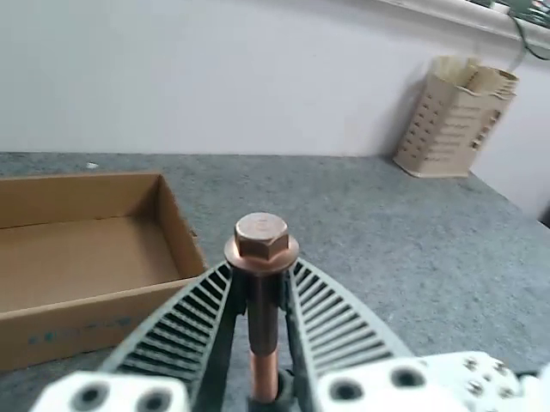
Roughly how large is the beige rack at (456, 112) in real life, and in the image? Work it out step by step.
Physical size ≈ 20.6 cm
Edges: (432, 176), (481, 63)
Size in pixels = √((481 - 432)² + (176 - 63)²) = 123 px
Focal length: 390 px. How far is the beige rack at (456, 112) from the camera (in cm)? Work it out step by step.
Distance = focal length · physical size / size in pixels = 390 · 20.6 / 123 = 65.3 cm
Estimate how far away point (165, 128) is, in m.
0.50
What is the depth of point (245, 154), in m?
0.57
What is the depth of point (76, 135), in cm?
45.2
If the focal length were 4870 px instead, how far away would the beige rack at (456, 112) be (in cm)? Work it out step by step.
Distance = focal length · physical size / size in pixels = 4870 · 20.6 / 123 = 815.6 cm
